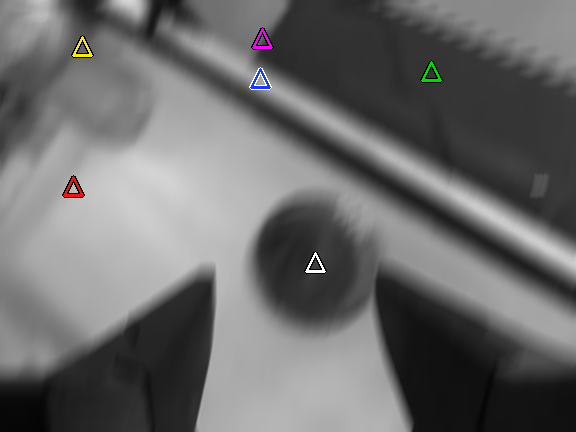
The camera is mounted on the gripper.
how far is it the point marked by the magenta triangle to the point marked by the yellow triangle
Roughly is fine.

130 cm

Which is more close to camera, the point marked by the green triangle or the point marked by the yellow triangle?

the point marked by the yellow triangle

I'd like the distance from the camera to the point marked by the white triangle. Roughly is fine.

18 cm

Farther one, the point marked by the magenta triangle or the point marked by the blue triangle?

the point marked by the magenta triangle

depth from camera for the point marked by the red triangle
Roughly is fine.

32 cm

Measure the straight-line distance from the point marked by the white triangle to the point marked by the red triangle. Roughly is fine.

24 cm

